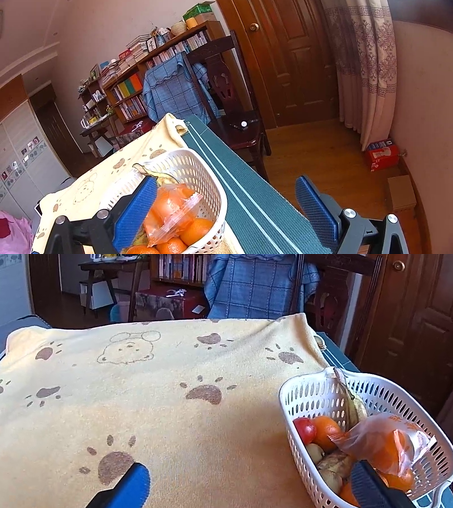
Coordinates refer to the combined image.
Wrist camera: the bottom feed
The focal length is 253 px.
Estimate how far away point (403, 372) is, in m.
1.396
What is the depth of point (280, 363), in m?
0.404
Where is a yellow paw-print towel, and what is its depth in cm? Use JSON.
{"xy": [170, 416], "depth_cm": 28.6}
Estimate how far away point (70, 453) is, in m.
0.220
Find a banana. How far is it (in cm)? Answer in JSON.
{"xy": [353, 404], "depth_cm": 26.6}
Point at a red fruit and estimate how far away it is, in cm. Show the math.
Location: (304, 429)
Edge pixels: (301, 417), (312, 442)
Apparent size = sqrt((312 - 301)^2 + (442 - 417)^2) = 27 px
Real size: about 2.7 cm
Distance from the camera = focal length * real size / apparent size = 253 * 2.7 / 27 = 25.3 cm
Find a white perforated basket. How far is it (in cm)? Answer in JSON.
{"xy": [324, 389], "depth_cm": 27.2}
